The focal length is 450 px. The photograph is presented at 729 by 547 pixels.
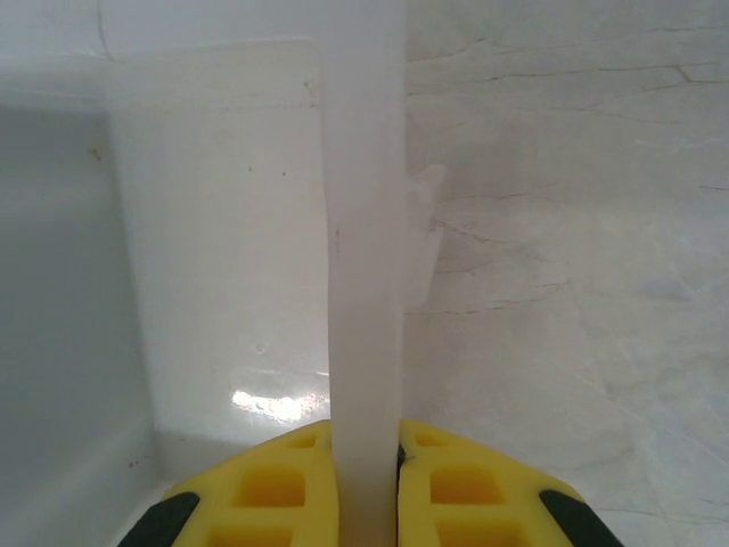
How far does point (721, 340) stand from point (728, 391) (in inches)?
0.65

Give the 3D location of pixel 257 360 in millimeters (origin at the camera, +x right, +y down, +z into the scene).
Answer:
(-36, 31, 161)

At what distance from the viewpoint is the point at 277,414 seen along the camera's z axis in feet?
0.541

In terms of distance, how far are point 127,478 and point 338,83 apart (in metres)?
0.174

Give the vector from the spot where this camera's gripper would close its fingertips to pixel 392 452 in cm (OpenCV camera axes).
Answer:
(0.4, -0.6, -1.9)

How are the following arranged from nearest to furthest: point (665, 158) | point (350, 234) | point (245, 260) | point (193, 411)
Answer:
point (350, 234), point (665, 158), point (245, 260), point (193, 411)

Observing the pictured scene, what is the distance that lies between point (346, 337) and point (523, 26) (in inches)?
4.26

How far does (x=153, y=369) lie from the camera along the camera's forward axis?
0.563ft

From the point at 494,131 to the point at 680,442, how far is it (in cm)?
11.3

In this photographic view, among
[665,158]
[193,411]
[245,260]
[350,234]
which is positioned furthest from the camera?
[193,411]

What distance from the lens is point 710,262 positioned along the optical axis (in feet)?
0.417

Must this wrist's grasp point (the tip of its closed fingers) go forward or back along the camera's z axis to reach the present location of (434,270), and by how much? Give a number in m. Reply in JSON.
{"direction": "forward", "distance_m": 0.052}

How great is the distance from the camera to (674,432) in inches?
5.46

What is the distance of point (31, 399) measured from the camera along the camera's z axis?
5.36 inches

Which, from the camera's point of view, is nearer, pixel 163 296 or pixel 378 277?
pixel 378 277

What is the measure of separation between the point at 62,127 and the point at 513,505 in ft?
0.544

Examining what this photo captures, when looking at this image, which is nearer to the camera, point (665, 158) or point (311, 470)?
point (311, 470)

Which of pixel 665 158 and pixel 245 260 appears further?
pixel 245 260

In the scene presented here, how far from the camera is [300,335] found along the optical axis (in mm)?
154

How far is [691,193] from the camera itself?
0.124 m

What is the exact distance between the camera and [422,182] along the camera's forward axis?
140 millimetres

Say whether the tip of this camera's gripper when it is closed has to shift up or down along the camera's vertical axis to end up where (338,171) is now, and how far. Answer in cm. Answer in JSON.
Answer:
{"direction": "up", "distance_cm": 5.0}

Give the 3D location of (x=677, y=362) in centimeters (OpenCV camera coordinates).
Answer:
(9.6, 2.7, 13.4)

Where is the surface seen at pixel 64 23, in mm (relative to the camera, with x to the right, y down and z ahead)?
(-95, -81, 142)

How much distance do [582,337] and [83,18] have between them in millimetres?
187

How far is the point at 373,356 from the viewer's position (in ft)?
0.232

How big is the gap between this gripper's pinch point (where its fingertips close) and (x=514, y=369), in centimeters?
7.3
